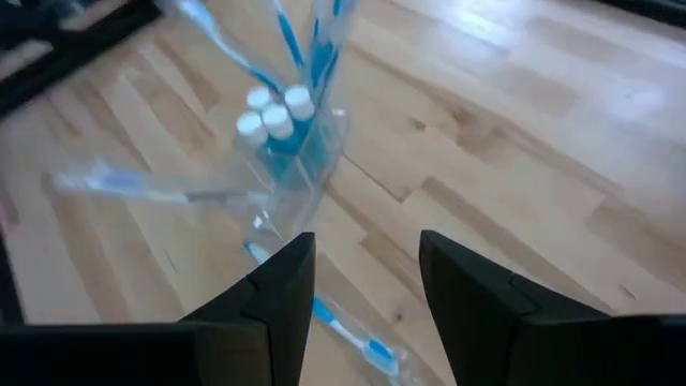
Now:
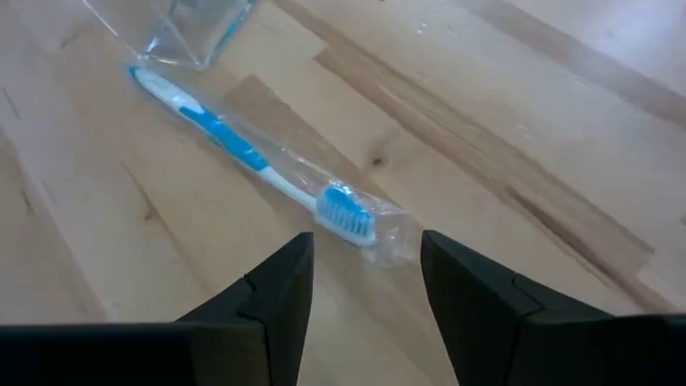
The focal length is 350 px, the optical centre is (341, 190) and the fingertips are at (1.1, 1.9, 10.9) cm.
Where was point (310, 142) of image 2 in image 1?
[358, 304]
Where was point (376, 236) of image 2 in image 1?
[398, 372]
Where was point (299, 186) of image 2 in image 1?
[354, 334]
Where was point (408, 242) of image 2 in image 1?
[417, 378]
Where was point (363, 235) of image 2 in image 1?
[391, 371]
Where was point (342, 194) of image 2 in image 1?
[379, 344]
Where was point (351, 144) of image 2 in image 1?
[382, 303]
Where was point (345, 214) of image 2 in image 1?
[381, 357]
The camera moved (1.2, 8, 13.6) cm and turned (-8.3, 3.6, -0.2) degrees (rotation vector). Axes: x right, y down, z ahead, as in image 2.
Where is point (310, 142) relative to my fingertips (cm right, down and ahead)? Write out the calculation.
Match in image 1: (358, 304)
Lens distortion: small
Without the rotation = (358, 304) rotated by (8.3, -3.6, 0.2) degrees = (335, 250)
Shift in y = 250 - 142 = 108 px
Pixels from centre = 250 - 190 = 60 px
Depth = (focal length * move down - pixels from centre * move ahead) / shift = (350 * 8 - 60 * 13.6) / 108 = (2800 - 816) / 108 = 1984 / 108 = 18.4 cm
Right of the camera = (x - centre x) * depth / focal length = (310 - 341) * 18.4 / 350 = -1.6 cm
Down from the camera = (y - centre y) * depth / focal length = (142 - 190) * 18.4 / 350 = -2.5 cm
Offset = (right, down, depth) - fingertips = (-1.6, -2.5, 18.4) - (1.1, 1.9, 10.9) = (-2.7, -4.4, 7.5) cm
Is that point where the fingertips would close? no
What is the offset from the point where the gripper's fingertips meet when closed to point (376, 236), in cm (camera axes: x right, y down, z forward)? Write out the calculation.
Match in image 1: (398, 372)
Lens distortion: small
Without the rotation = (398, 372) rotated by (8.3, -3.6, 0.2) degrees = (372, 311)
Shift in y = 311 - 236 = 75 px
Pixels from centre = 311 - 190 = 121 px
Depth = (focal length * move down - pixels from centre * move ahead) / shift = (350 * 8 - 121 * 13.6) / 75 = (2800 - 1645.6) / 75 = 1154.4 / 75 = 15.4 cm
Right of the camera = (x - centre x) * depth / focal length = (376 - 341) * 15.4 / 350 = 1.5 cm
Down from the camera = (y - centre y) * depth / focal length = (236 - 190) * 15.4 / 350 = 2.0 cm
Offset = (right, down, depth) - fingertips = (1.5, 2.0, 15.4) - (1.1, 1.9, 10.9) = (0.4, 0.1, 4.5) cm
Is that point where the fingertips would close? no
